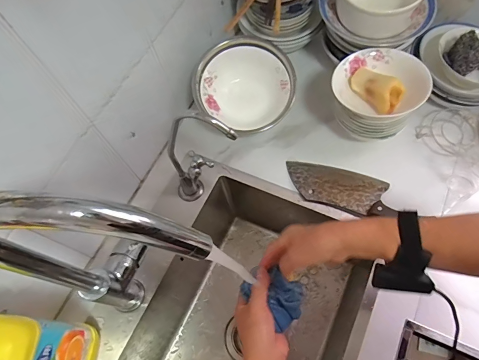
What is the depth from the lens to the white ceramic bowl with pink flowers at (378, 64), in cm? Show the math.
Opposite edges: (331, 83), (433, 83)
Real size across the view ~ 16.8 cm
Apparent size = 433 - 331 = 102 px
Focal length ~ 340 px
Distance from the camera = focal length * real size / apparent size = 340 * 16.8 / 102 = 56.0 cm
